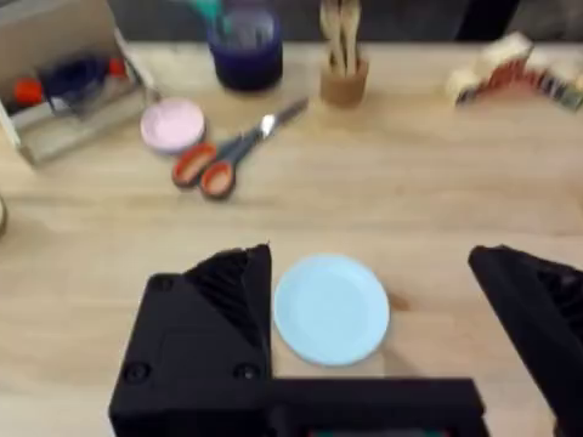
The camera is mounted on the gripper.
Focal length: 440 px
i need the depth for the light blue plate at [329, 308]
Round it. 44 centimetres
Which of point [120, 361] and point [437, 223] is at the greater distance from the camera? point [437, 223]
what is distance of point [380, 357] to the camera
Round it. 43 centimetres
